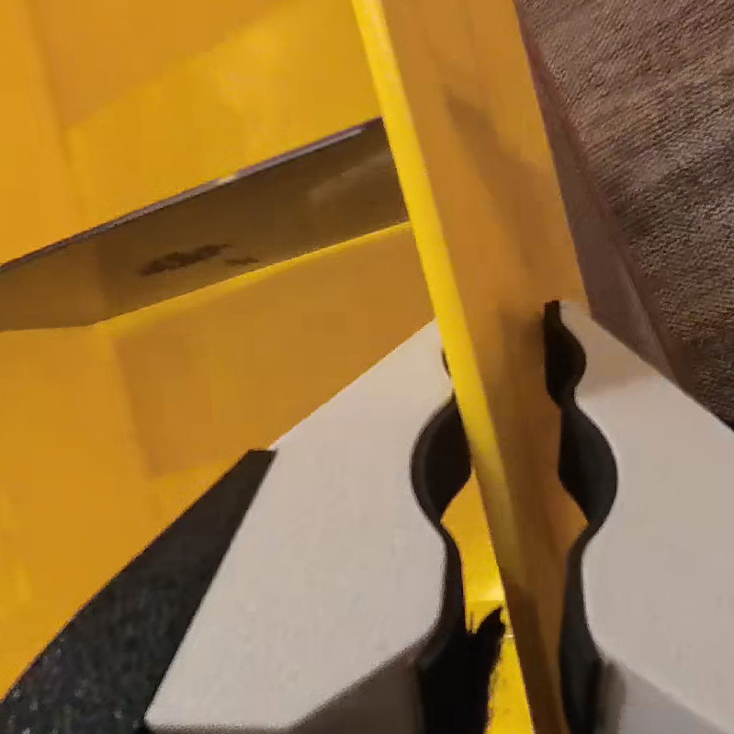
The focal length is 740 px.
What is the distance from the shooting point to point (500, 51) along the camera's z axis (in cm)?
15.6

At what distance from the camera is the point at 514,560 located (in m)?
0.105

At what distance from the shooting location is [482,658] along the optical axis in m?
0.208

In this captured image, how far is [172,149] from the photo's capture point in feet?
0.845

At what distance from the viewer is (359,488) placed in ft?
0.297

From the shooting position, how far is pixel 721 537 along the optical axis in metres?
0.076

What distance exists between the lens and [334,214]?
7.59 inches
